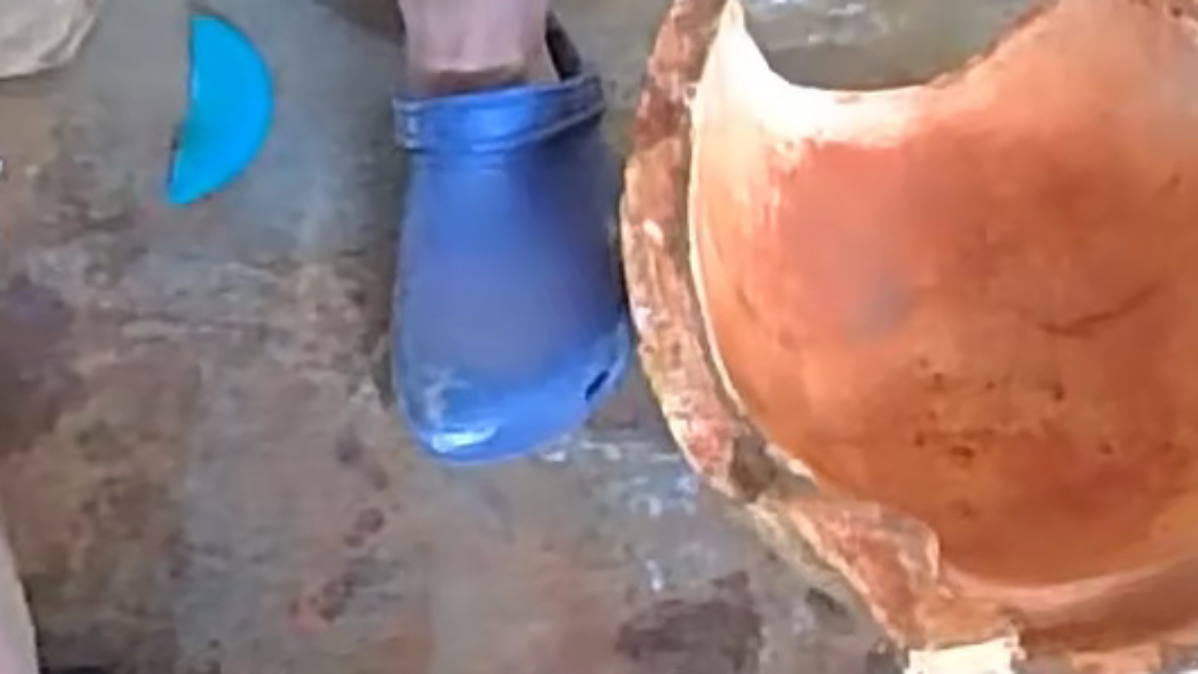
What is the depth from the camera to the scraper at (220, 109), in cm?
76.7
